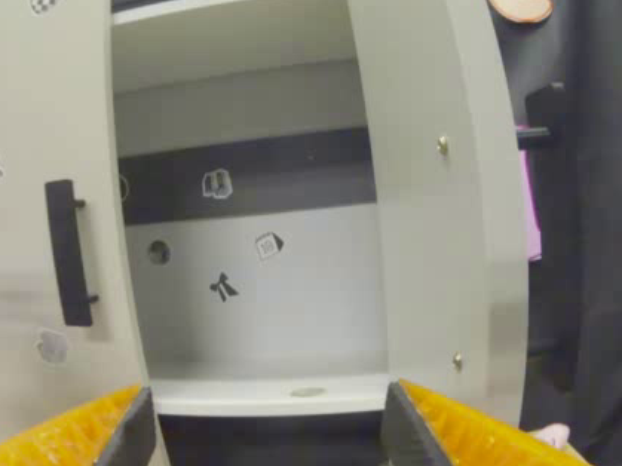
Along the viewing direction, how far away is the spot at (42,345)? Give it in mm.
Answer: 436 mm
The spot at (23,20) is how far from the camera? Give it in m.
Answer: 0.399 m
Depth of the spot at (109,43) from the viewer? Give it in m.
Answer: 0.402 m
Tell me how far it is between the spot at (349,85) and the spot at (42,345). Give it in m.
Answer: 0.557 m
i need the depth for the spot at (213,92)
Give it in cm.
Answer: 67.2 cm
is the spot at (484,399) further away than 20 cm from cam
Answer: no
